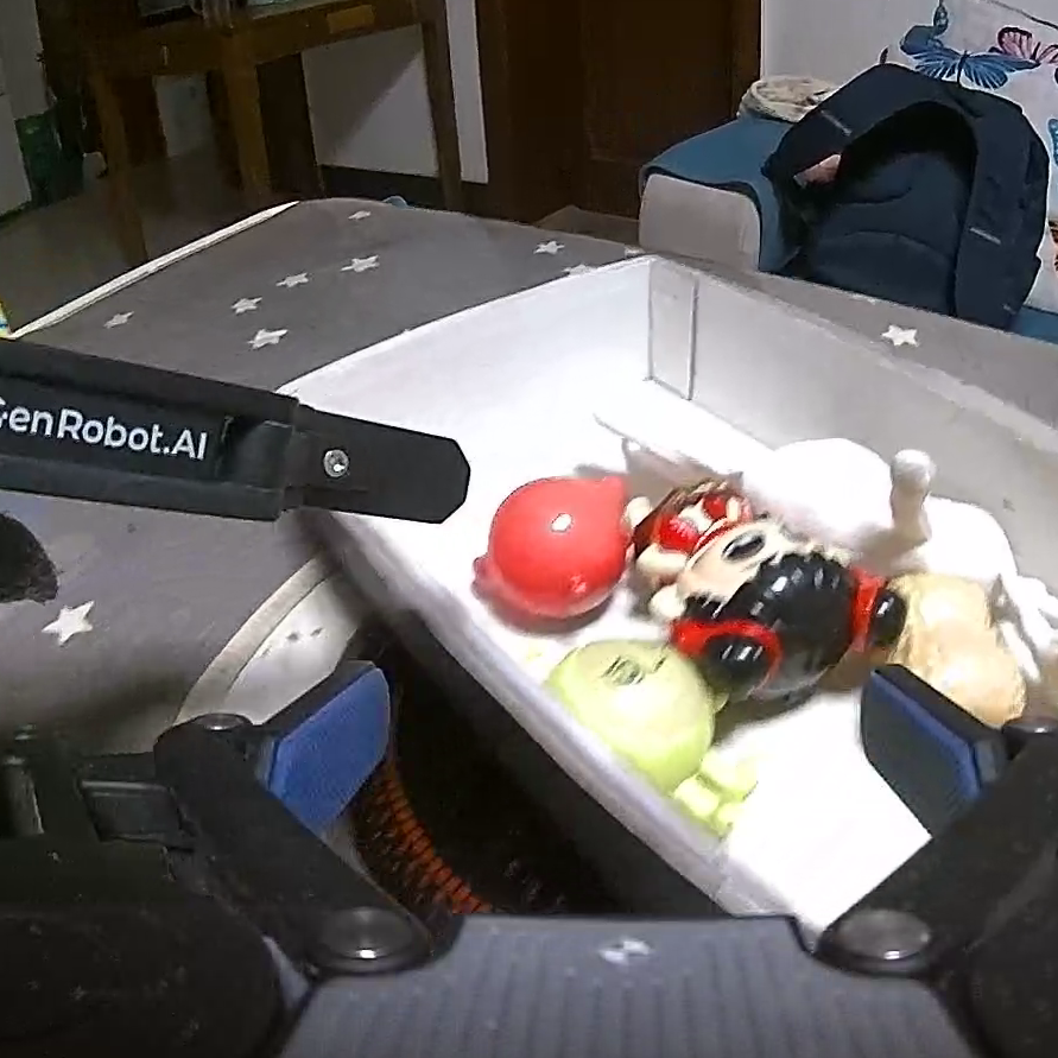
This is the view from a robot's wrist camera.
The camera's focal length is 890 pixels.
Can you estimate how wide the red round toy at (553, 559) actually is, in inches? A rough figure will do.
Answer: roughly 2 in
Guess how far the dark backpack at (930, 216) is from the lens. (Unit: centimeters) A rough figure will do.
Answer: roughly 117 cm
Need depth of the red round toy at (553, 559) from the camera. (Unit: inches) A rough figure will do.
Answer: roughly 11 in
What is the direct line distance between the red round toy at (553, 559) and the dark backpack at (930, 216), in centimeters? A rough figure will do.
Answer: roughly 106 cm
